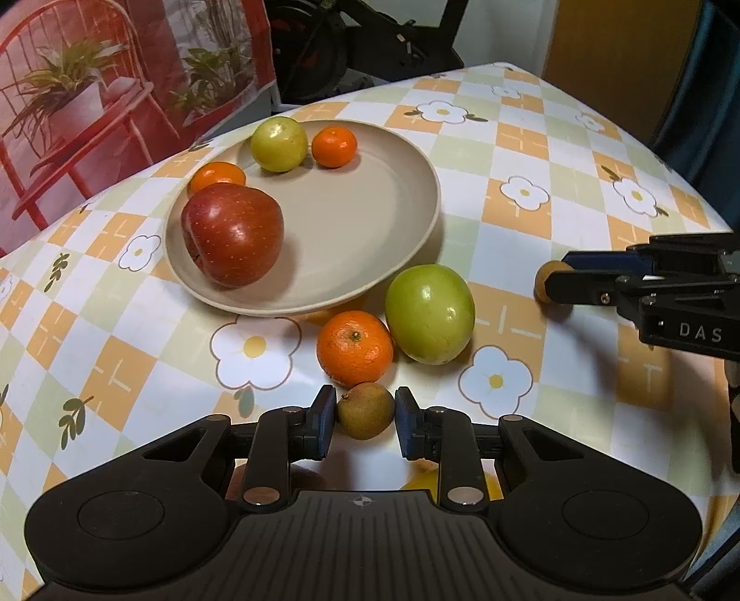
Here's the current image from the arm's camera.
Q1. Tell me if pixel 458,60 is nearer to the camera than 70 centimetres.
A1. no

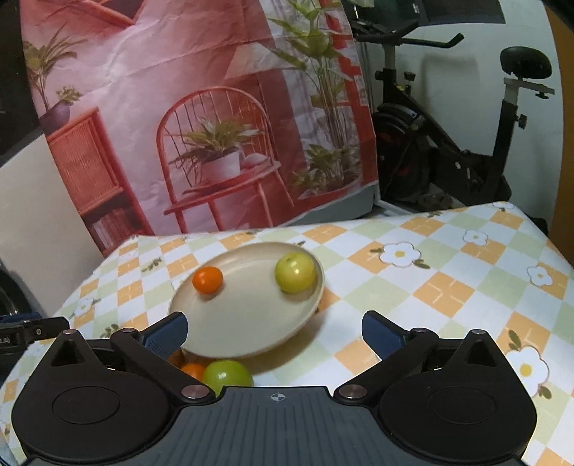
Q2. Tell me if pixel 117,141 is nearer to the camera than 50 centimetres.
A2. no

